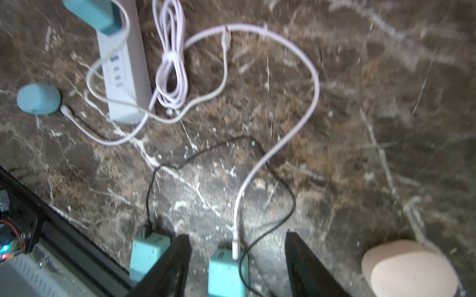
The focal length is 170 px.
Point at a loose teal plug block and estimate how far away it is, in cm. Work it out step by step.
Pixel: (226, 273)
Edges: (208, 272), (249, 272)
Span in pixels = 249 − 208 = 41 px
Actual span ≈ 4.4 cm
Distance = focal length × actual span ÷ span in pixels = 170 × 4.4 ÷ 41 = 18.2 cm
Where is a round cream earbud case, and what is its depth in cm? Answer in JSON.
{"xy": [409, 267], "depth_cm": 13.5}
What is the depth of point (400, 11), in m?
0.160
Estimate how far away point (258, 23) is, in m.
0.194
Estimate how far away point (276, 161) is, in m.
0.187
